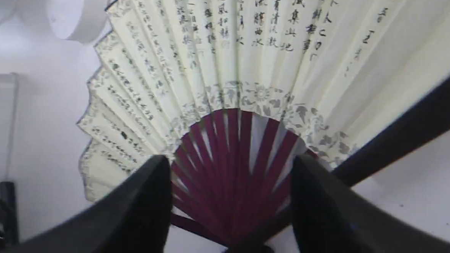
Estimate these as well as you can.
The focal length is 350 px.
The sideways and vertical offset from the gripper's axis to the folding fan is 1.9 centimetres to the right and 0.5 centimetres up.
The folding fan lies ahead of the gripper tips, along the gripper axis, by 12.3 centimetres.
